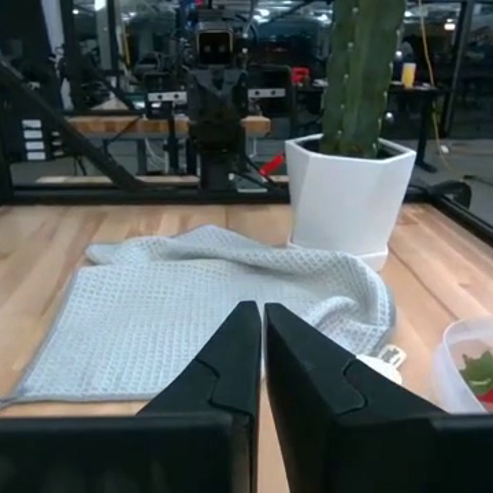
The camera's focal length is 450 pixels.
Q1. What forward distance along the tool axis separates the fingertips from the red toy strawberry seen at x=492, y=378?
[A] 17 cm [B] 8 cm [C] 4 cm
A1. A

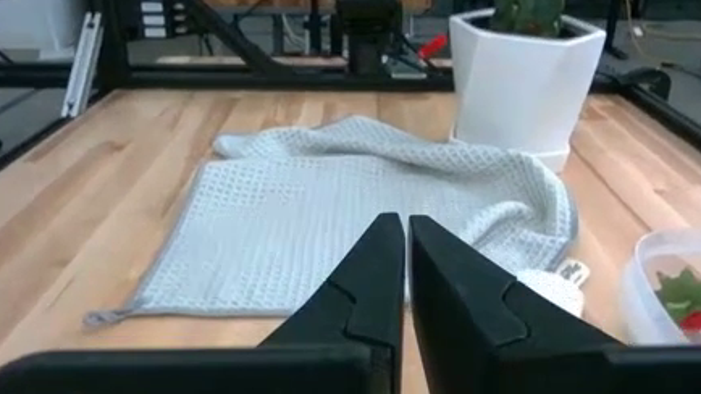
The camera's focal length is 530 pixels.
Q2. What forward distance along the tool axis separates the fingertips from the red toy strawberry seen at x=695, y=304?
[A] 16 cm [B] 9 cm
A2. A

